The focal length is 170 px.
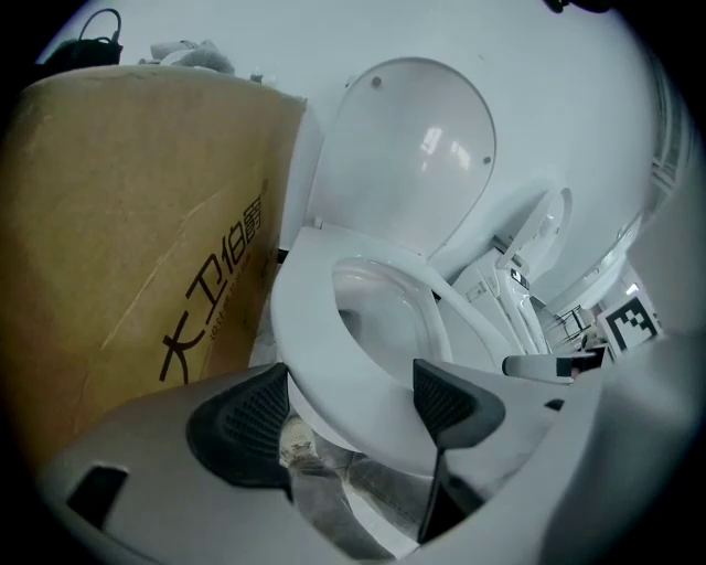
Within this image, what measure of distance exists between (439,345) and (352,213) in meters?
0.332

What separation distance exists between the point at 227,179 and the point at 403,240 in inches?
14.77

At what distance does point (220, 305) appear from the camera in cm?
22.5

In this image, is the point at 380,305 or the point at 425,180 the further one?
the point at 380,305

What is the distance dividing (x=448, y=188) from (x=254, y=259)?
0.471 meters

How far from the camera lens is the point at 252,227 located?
0.983 ft

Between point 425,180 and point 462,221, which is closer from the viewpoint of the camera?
point 425,180

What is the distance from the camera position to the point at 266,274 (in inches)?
21.22

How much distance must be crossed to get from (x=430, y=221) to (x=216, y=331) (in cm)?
48.6

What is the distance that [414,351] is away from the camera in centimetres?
35.7

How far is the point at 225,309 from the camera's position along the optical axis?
9.78 inches

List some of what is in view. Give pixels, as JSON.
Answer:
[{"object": "cardboard box", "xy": [121, 221]}]

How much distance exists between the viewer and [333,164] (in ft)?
0.884

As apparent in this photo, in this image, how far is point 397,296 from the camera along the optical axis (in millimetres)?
438

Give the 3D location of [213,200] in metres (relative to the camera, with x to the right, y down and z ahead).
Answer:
(-0.159, -0.094, 0.148)

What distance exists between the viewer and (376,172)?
0.940 ft

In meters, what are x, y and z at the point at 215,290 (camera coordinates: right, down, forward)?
(-0.199, 0.013, 0.205)

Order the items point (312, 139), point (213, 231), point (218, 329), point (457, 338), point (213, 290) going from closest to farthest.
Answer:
point (213, 231)
point (213, 290)
point (218, 329)
point (312, 139)
point (457, 338)
